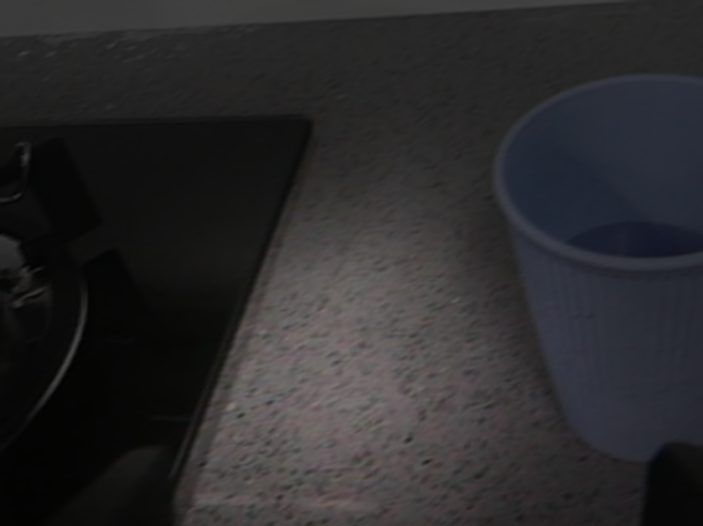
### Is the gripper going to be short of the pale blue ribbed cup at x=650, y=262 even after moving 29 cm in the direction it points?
No

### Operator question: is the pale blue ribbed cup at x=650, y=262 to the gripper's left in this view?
No

